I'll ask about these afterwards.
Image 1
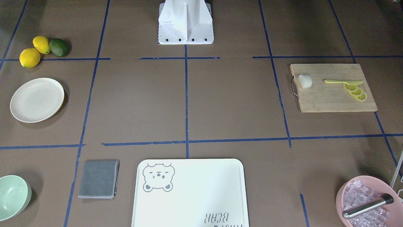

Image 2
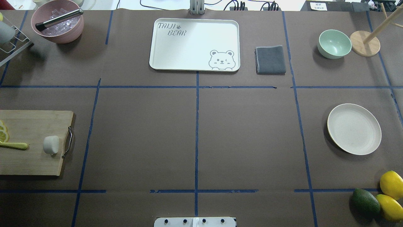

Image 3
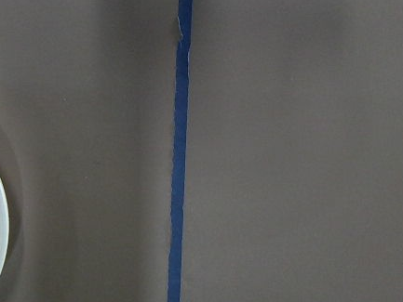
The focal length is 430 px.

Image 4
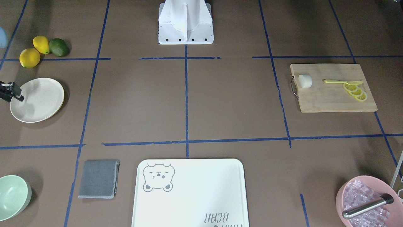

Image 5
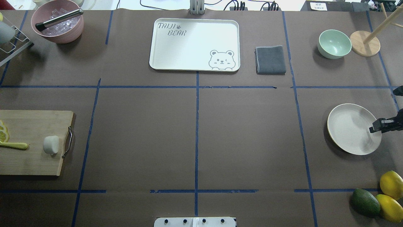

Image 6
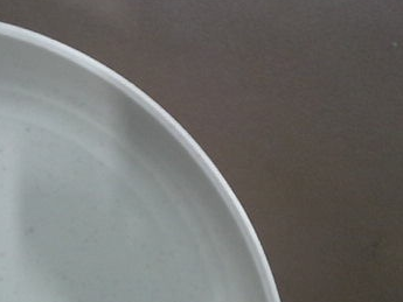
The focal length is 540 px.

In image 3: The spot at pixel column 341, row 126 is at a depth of 323 mm.
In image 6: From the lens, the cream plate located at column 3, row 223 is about 171 mm away.
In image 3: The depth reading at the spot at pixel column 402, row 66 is 316 mm.
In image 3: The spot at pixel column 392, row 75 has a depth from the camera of 317 mm.
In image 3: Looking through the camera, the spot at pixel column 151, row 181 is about 331 mm away.
